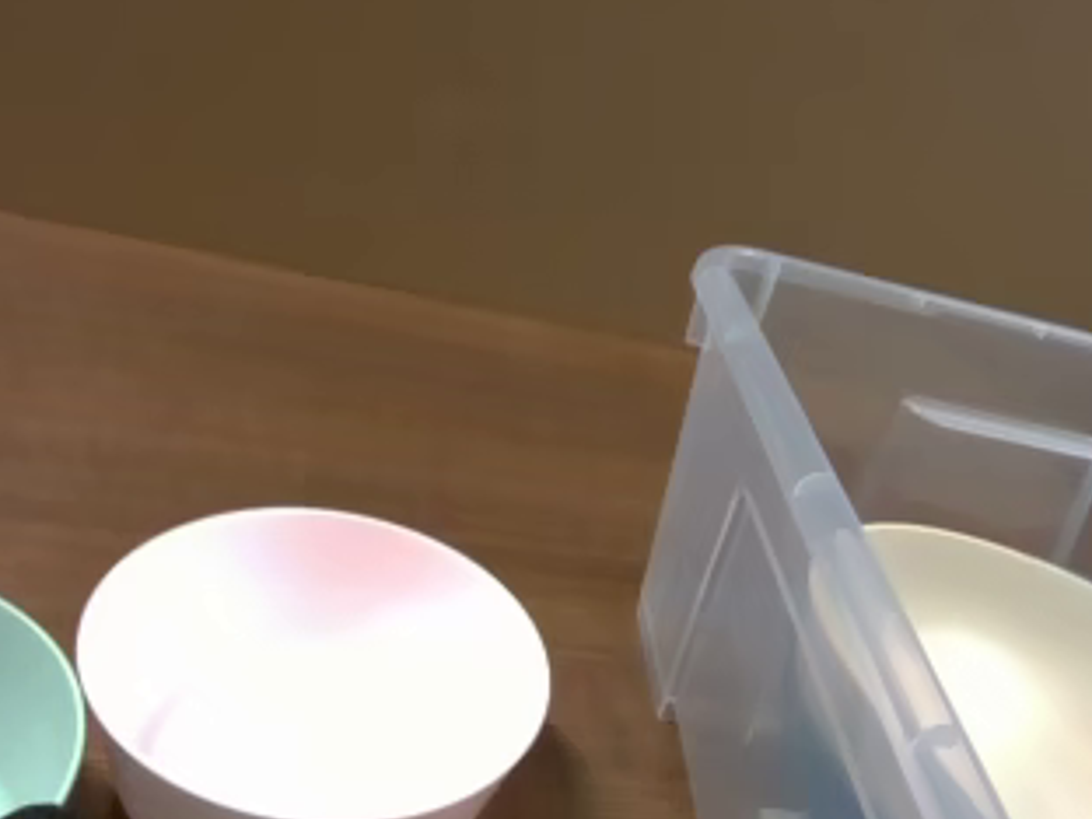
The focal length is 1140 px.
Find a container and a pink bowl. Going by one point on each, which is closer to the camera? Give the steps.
Container: at (894, 404), depth ≈ 41.9 cm
Pink bowl: at (309, 656), depth ≈ 34.4 cm
Comparison: 34.4 < 41.9
Answer: pink bowl
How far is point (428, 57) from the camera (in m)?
0.55
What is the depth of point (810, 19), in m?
0.56
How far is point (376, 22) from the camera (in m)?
0.54
